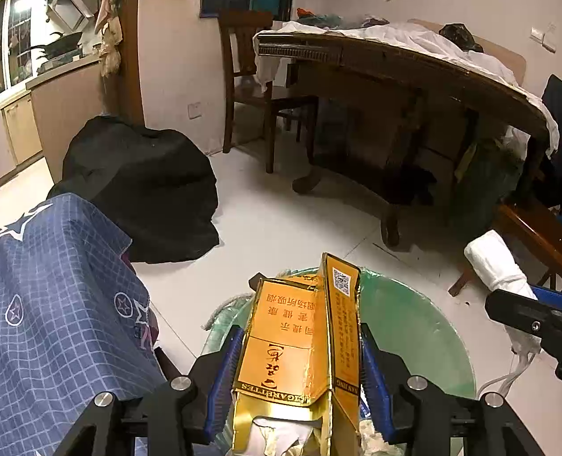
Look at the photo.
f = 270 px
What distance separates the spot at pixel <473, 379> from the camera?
Along the camera's viewing axis, the spot at pixel <473, 379> is 18.0 centimeters out.
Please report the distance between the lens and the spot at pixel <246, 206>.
The spot at pixel <246, 206> lies at roughly 125.2 centimeters from the camera.
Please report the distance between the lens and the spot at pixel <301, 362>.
The distance from the camera to the spot at pixel <301, 362> comes out to 9.2 centimeters.
